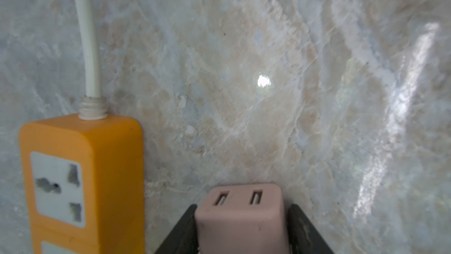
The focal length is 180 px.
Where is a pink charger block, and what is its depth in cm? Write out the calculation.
Position in the image: (240, 213)
Edge pixels: (197, 230), (285, 225)
Apparent size = √((285 - 197)² + (230 - 225)²) = 88 px
Physical size ≈ 3.9 cm
Depth = focal length × physical size / apparent size = 180 × 3.9 / 88 = 8.0 cm
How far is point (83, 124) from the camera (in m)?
0.10
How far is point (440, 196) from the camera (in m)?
0.08
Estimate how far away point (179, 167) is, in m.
0.11
